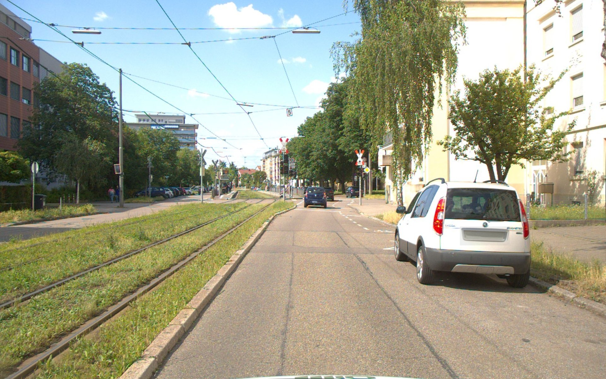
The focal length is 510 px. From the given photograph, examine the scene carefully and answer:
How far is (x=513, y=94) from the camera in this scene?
79.5ft

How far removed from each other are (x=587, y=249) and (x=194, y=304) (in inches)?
379

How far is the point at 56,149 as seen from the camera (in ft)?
163

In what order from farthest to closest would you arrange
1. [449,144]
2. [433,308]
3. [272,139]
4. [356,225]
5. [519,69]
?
[272,139] > [449,144] > [519,69] > [356,225] > [433,308]

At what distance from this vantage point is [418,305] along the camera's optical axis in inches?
268

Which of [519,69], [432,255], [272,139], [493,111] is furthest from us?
[272,139]

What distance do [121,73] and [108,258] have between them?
3371 cm

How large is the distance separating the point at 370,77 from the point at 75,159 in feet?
95.5

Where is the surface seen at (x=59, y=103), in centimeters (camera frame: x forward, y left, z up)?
(5011, 2448, 776)

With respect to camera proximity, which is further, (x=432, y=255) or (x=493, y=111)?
(x=493, y=111)

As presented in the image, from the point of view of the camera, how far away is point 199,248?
12.6 metres

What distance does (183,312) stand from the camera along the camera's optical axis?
19.2 ft

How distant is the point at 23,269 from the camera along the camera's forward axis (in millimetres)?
8679

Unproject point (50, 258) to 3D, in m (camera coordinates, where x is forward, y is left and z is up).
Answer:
(10.20, 5.17, -1.37)

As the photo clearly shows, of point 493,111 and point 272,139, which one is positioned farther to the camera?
point 272,139

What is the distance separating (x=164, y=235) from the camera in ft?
51.8

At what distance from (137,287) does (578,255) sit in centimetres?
908

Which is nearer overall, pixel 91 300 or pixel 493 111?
pixel 91 300

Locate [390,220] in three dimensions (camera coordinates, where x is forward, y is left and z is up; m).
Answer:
(22.36, -3.63, -1.42)

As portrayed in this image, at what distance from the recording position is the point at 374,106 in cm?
2208

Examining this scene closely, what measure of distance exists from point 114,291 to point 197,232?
9094 millimetres

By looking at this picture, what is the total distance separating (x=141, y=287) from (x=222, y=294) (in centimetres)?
142

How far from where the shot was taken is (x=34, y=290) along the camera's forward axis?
7.59 meters
